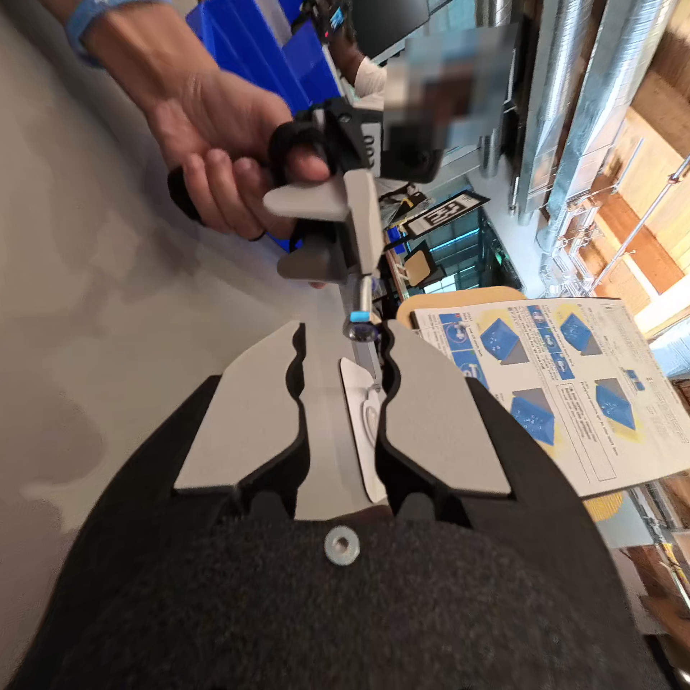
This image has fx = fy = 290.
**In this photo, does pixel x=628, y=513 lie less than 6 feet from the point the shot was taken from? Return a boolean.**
False

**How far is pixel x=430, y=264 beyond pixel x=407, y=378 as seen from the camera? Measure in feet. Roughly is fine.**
9 feet

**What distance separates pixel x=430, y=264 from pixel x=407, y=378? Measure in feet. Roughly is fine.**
10 feet

